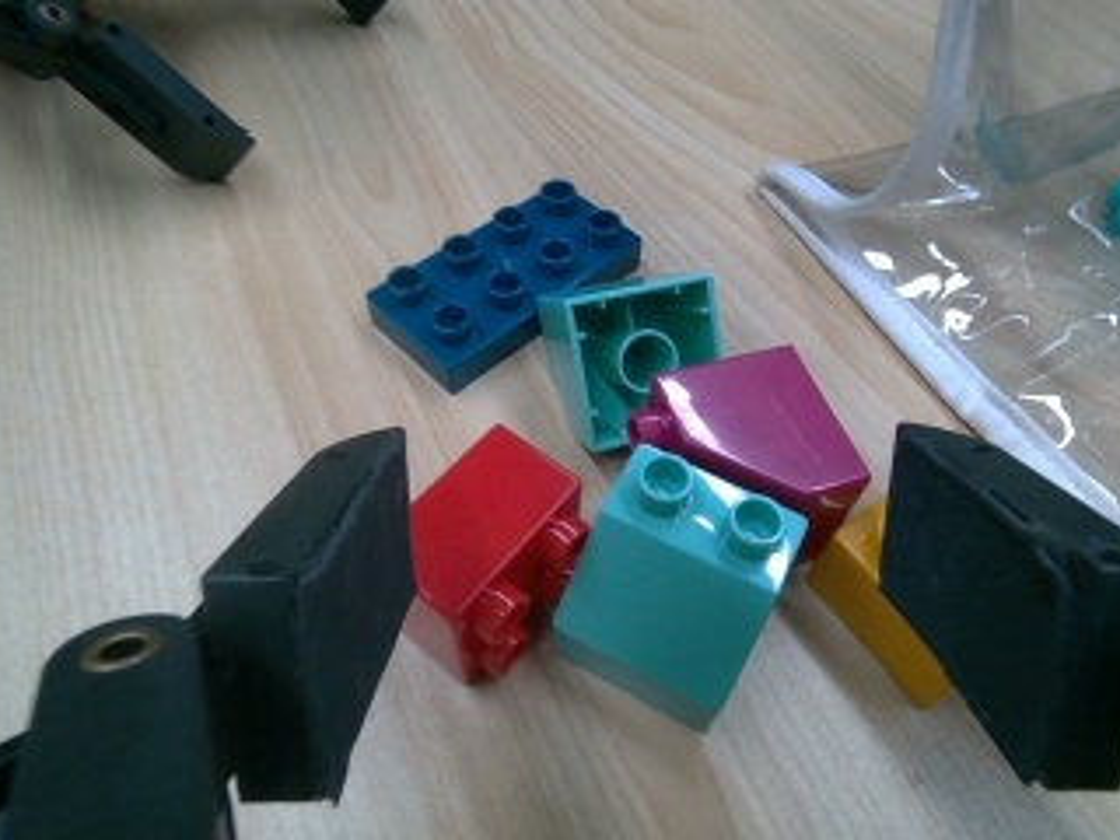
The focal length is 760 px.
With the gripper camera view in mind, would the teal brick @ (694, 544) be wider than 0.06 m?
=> no
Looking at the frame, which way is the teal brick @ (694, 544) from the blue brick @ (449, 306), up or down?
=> down
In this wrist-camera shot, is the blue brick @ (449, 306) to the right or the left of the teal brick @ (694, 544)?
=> left
